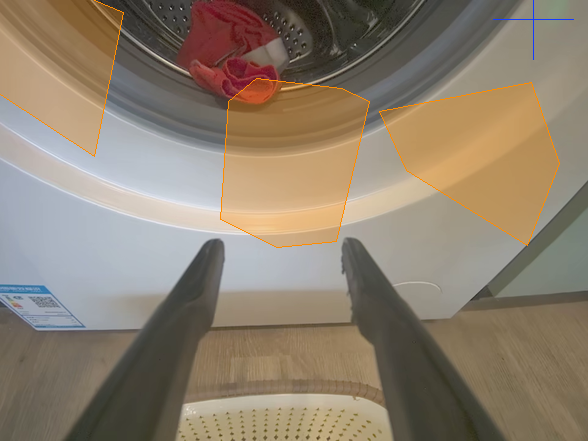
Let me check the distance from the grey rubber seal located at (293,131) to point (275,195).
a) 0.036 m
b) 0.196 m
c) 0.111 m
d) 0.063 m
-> d)
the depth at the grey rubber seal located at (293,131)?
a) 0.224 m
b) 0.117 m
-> a)
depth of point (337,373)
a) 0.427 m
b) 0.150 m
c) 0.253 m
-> a)
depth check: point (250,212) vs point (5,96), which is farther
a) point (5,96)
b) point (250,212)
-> b)
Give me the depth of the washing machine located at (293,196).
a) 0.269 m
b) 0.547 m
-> a)
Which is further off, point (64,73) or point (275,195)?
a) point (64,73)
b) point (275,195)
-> b)
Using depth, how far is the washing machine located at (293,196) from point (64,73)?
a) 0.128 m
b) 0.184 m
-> b)
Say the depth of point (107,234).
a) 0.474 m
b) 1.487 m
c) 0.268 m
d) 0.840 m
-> c)
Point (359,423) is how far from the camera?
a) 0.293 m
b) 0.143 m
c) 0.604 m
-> a)
